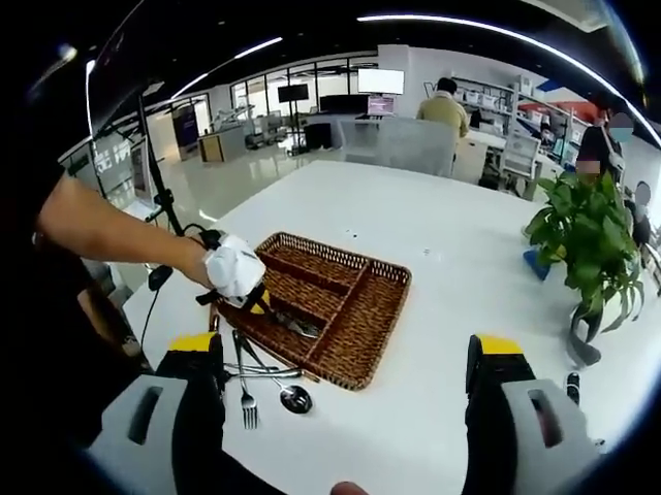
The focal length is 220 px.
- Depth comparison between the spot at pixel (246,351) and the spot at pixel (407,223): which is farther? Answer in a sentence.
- Between the spot at pixel (246,351) and the spot at pixel (407,223), the more distant from the lens is the spot at pixel (407,223).
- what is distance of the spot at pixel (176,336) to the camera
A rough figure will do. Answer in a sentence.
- The spot at pixel (176,336) has a depth from the camera of 0.34 m.
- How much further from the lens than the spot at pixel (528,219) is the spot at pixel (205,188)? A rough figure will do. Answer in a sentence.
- The spot at pixel (205,188) is farther from the camera than the spot at pixel (528,219) by 2.52 m.
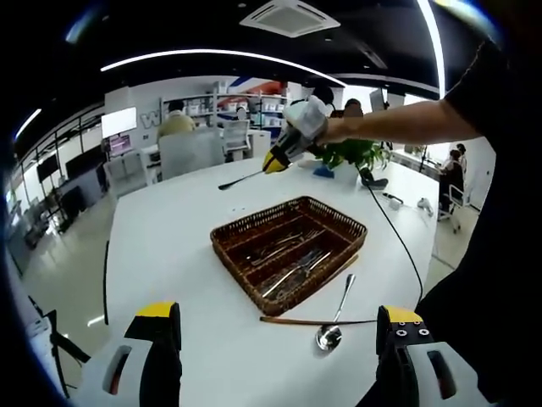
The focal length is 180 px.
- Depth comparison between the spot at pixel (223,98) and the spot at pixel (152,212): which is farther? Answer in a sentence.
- Between the spot at pixel (223,98) and the spot at pixel (152,212), the more distant from the lens is the spot at pixel (223,98).
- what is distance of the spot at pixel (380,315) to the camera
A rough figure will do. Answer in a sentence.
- The spot at pixel (380,315) has a depth from the camera of 0.09 m.
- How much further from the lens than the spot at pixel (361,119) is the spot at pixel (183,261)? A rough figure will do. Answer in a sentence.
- The spot at pixel (183,261) is farther from the camera than the spot at pixel (361,119) by 0.09 m.
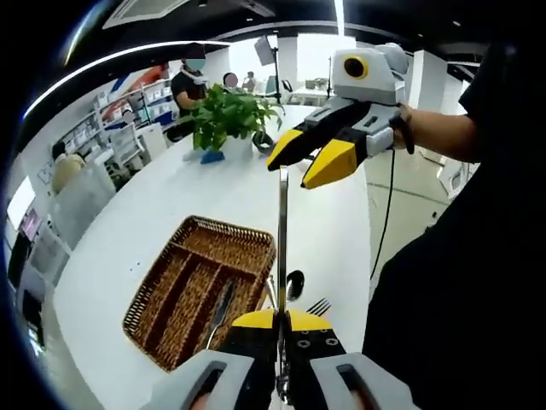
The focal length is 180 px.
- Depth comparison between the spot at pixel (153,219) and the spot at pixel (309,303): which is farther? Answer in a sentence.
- Between the spot at pixel (153,219) and the spot at pixel (309,303), the more distant from the lens is the spot at pixel (153,219).
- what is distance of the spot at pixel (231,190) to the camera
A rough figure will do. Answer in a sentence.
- The spot at pixel (231,190) has a depth from the camera of 0.57 m.
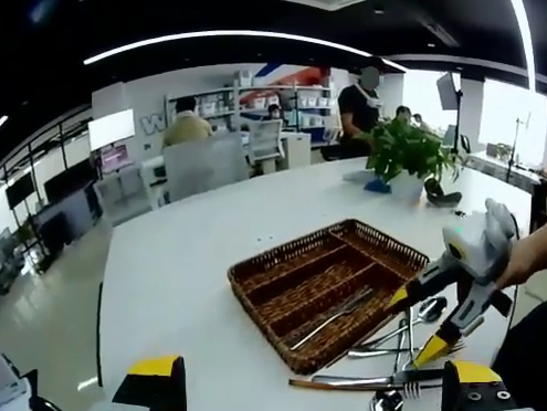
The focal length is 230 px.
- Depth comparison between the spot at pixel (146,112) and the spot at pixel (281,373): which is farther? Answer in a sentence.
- Between the spot at pixel (146,112) and the spot at pixel (281,373), the more distant from the lens is the spot at pixel (146,112).
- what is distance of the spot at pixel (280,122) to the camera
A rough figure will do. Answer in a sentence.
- The spot at pixel (280,122) has a depth from the camera of 2.90 m.
